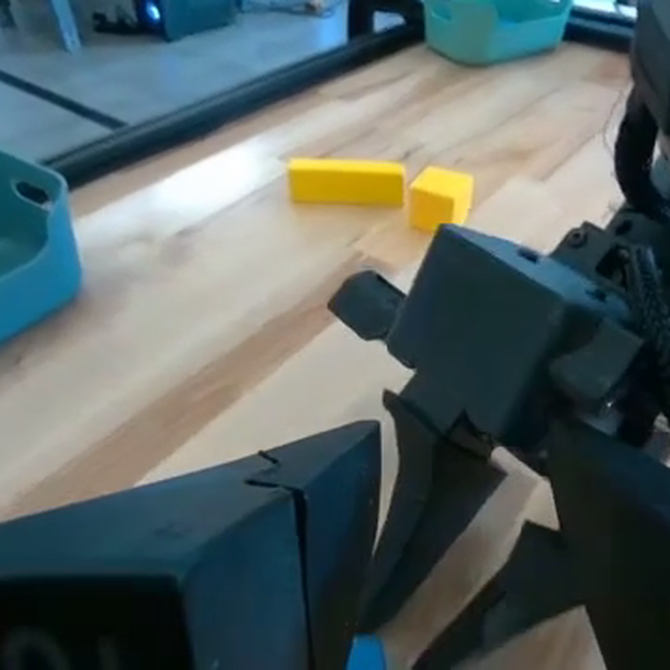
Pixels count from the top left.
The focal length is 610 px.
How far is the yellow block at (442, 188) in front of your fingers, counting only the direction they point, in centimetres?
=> Looks like 28.2 centimetres.
